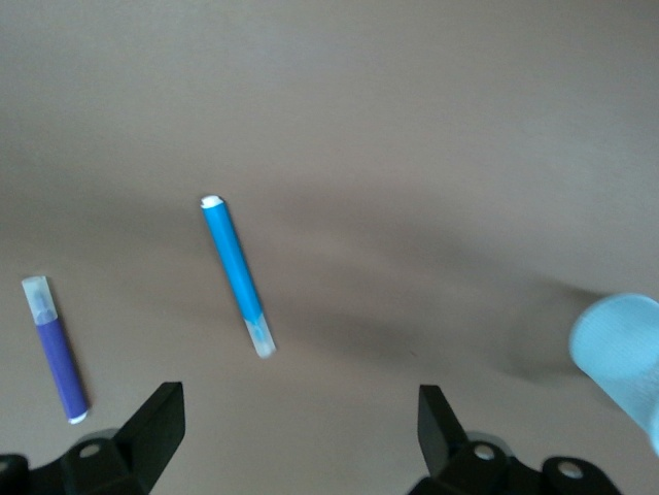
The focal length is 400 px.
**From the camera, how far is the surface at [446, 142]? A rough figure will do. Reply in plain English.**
About 28cm.

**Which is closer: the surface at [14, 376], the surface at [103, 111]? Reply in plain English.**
It looks like the surface at [103, 111] is nearer.

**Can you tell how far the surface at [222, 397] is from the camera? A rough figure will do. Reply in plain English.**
It's roughly 35cm from the lens.

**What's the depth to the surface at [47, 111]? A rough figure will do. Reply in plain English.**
Its depth is about 27cm.

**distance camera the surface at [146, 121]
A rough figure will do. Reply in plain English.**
Estimated at 27cm.

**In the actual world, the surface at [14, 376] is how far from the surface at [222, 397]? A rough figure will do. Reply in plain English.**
It's about 18cm.

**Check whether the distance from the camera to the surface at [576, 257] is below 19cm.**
Nope.

